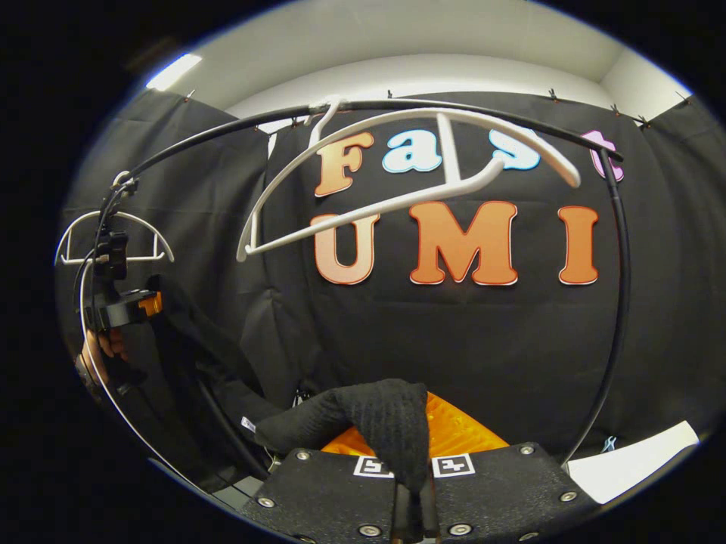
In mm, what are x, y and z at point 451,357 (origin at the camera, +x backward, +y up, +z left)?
(-725, -331, -290)

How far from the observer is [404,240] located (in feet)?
2.852

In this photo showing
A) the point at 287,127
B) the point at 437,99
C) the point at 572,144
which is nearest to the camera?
the point at 572,144

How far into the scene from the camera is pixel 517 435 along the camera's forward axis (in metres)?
0.562

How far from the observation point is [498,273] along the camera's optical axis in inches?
27.63

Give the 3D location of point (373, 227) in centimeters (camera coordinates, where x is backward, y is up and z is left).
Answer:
(-93.7, 20.1, -3.7)

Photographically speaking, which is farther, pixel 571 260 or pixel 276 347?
pixel 276 347

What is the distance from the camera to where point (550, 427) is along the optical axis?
0.511 meters

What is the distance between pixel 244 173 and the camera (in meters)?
1.066

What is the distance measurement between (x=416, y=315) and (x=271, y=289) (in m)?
0.686

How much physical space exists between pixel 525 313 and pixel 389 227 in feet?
1.972

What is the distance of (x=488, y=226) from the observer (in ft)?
2.409

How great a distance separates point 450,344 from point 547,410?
50.1cm

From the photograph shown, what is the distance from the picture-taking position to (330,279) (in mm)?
1001

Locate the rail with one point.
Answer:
(625, 274)

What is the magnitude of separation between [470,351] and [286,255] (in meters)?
0.906

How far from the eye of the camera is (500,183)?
0.725 metres

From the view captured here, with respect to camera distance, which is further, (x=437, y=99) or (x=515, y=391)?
(x=437, y=99)
